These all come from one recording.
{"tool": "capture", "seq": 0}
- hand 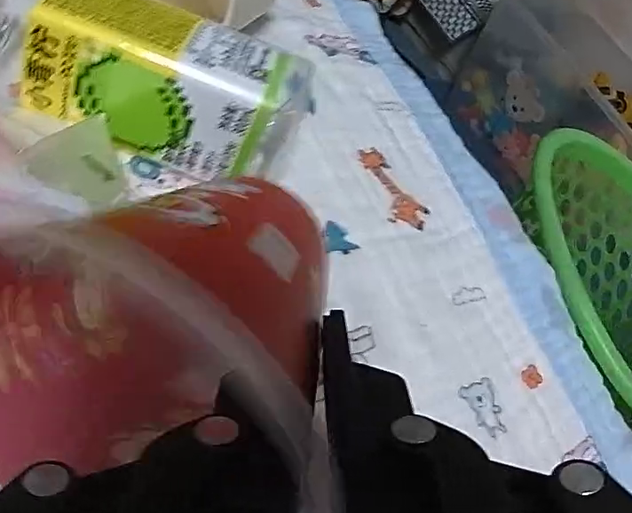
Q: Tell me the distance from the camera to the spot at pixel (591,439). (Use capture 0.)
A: 23.5 centimeters
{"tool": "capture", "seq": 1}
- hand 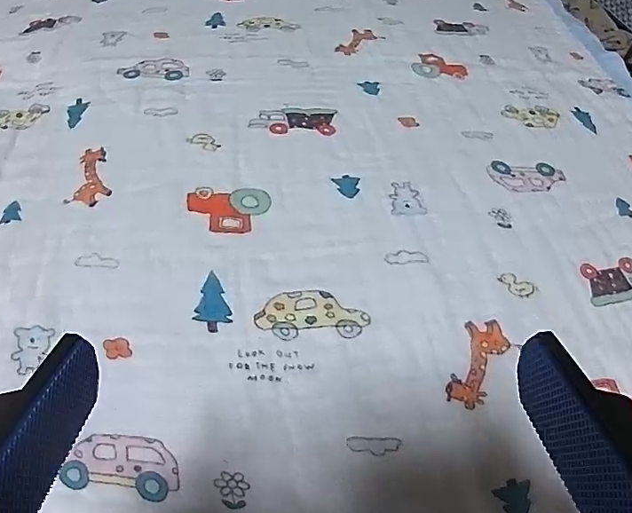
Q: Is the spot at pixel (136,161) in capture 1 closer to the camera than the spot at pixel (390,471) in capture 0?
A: no
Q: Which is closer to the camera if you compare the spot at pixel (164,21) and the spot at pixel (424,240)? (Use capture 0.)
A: the spot at pixel (164,21)
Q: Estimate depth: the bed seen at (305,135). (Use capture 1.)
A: 33.5 centimeters
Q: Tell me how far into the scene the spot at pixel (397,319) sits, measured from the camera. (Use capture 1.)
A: 25.2 centimeters
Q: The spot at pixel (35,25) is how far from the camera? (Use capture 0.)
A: 16.8 centimeters
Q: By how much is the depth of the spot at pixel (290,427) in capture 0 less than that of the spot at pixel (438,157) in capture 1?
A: 25.0 centimeters
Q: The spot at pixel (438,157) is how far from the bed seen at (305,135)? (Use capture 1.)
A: 8.4 centimeters
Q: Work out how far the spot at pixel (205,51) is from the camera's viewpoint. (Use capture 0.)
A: 18.8 centimeters
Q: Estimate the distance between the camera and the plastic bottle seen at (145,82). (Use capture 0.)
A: 18.3 centimeters
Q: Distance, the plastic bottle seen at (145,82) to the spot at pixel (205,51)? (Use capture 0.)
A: 2.5 centimeters
